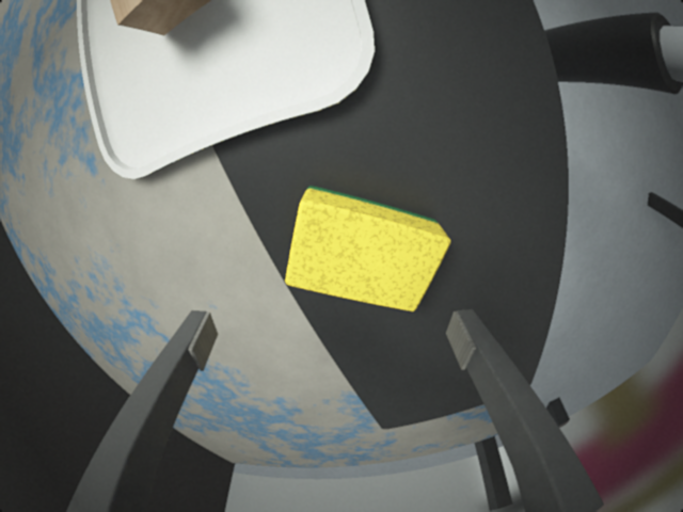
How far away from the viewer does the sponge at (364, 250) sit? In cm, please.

About 15.2cm

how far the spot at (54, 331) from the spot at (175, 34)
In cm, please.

About 51.7cm

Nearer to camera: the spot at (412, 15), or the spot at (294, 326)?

The spot at (412, 15)

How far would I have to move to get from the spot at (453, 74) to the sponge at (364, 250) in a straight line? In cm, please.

About 12.4cm

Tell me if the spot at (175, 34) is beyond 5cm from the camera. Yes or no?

Yes

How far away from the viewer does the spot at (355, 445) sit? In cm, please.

About 39.6cm

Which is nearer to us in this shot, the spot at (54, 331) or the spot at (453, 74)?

The spot at (453, 74)

